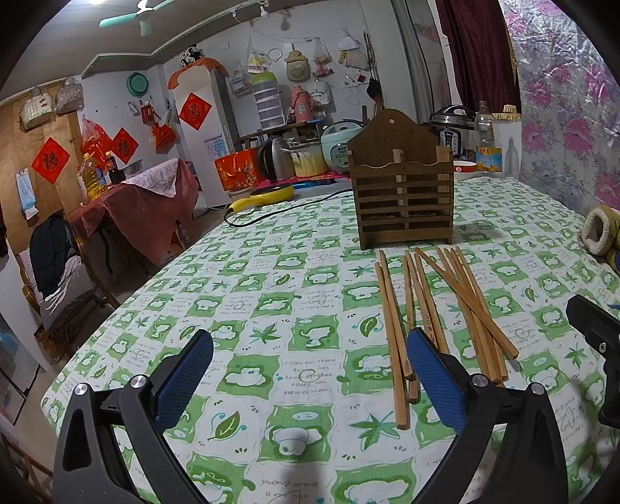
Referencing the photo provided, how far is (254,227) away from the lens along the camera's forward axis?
0.520 meters

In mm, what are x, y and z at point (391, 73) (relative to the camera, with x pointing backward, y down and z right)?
(-1636, -1810, 765)

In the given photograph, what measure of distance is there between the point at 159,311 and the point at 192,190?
185.6cm

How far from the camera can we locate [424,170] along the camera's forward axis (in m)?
0.273

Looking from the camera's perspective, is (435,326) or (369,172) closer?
(435,326)

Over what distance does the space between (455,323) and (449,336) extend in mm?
17

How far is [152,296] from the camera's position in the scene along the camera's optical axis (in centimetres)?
31.7

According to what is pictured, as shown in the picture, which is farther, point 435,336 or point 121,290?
point 121,290

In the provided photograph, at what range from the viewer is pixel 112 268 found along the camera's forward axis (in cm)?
160.4

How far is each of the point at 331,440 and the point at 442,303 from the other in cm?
16.1

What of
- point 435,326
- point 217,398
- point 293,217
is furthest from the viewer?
point 293,217

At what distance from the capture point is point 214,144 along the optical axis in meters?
2.149

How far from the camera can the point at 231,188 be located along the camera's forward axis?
203.9cm

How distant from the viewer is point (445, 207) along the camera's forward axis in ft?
0.958

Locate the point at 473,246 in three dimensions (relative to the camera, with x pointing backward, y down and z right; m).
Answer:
(-0.281, -0.025, 0.229)

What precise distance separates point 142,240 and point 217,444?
5.244ft

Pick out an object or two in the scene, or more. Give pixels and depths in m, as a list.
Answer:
- slatted holder (401, 202): 0.303 m

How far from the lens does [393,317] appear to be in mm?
202
